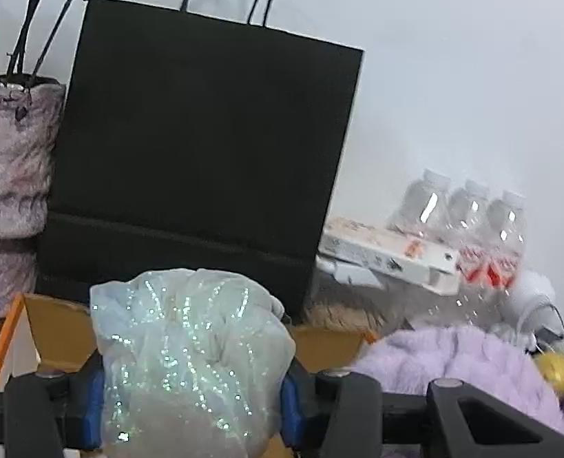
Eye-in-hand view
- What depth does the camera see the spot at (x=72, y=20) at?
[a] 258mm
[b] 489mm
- b
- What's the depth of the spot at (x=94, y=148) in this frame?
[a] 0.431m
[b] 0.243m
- a
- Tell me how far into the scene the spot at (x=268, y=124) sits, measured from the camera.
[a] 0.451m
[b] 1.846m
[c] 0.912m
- a
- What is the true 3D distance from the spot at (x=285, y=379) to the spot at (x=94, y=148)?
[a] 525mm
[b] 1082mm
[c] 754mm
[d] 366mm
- d
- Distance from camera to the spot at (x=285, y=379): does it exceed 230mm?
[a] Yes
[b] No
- b
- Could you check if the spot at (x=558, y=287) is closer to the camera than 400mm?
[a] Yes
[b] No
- b
